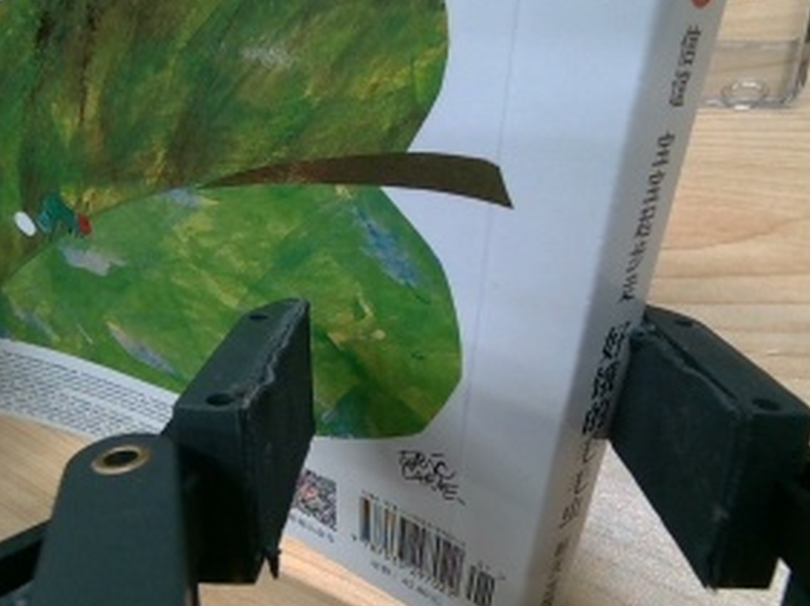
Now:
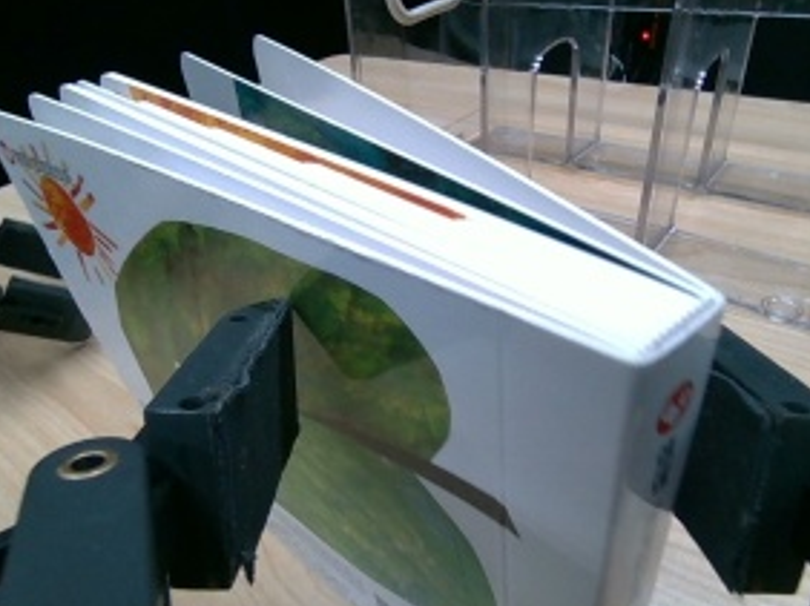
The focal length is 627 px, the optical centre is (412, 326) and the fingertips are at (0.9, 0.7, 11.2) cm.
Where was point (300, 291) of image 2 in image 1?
[107, 132]
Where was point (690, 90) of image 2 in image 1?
out of view
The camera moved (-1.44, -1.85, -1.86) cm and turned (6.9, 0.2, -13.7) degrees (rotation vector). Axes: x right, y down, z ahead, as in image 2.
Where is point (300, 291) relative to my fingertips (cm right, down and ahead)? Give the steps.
Match in image 1: (107, 132)
Lens distortion: small
Corrected for the turn = (107, 132) rotated by (-6.9, -0.2, 13.7) degrees = (159, 147)
Parallax in y = 147 − 291 = -144 px
Pixels from centre = 147 − 326 = -179 px
Depth = (focal length × move down − pixels from centre × move ahead) ÷ parallax = (627 × (-1.85) − (-179) × (-1.86)) ÷ (-144) = (-1159.95 − 332.94) ÷ (-144) = -1492.89 ÷ (-144) = 10.4 cm
Right of the camera = (x − centre x) × depth ÷ focal length = (300 − 412) × 10.4 ÷ 627 = -1.9 cm
Down from the camera = (y − centre y) × depth ÷ focal length = (291 − 326) × 10.4 ÷ 627 = -0.6 cm
From the fingertips = (right, down, depth) − fingertips = (-1.9, -0.6, 10.4) − (0.9, 0.7, 11.2) = (-2.8, -1.3, -0.8) cm
Between the fingers? maybe
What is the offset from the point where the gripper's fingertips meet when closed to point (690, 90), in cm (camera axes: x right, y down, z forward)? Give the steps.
Match in image 1: out of view, so can't triangulate
Depth by eye ≈ 26.4 cm
Right of the camera ≈ 11.8 cm
Down from the camera ≈ -10.1 cm
From the fingertips = (right, down, depth) − fingertips = (11.8, -10.1, 26.4) − (0.9, 0.7, 11.2) = (10.9, -10.8, 15.2) cm
Between the fingers? no
